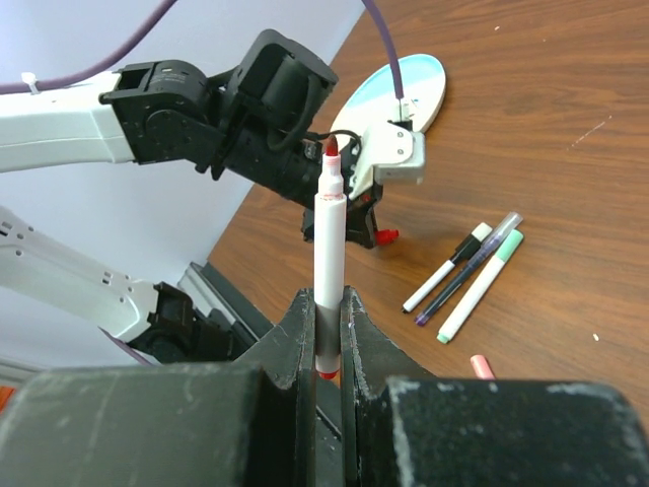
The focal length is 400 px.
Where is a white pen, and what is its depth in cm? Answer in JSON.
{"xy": [497, 263], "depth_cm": 36.1}
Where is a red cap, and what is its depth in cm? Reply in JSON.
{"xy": [383, 237], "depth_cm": 46.2}
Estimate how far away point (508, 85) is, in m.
0.461
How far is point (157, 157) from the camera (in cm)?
31.9
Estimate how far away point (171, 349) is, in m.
0.491
